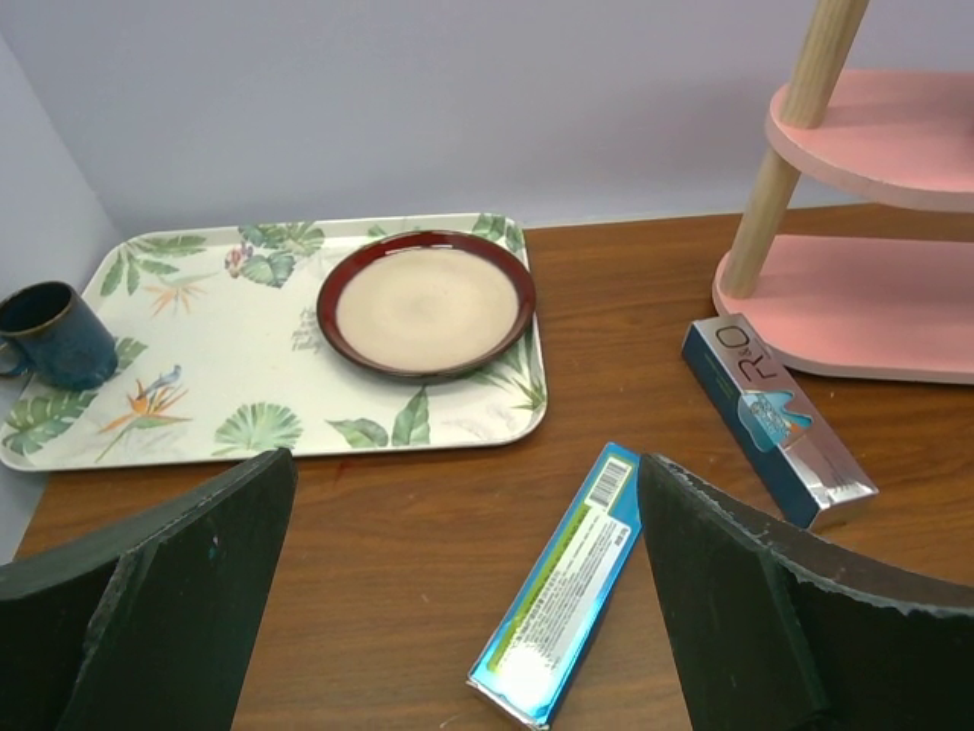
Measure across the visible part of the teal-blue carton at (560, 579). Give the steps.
Physical span ~ 4.8 cm
Edge pixels: (534, 566), (607, 602)
Span in the image = sqrt((607 - 534)**2 + (602 - 566)**2) = 81 px
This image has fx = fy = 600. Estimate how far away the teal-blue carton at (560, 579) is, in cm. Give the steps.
Distance = focal length * physical span / span in the image = 600 * 4.8 / 81 = 35.6 cm
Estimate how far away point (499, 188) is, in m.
0.67
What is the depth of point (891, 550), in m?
0.41
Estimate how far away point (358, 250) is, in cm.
60.2
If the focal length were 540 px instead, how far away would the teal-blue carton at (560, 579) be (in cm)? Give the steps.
Distance = focal length * physical span / span in the image = 540 * 4.8 / 81 = 32.0 cm
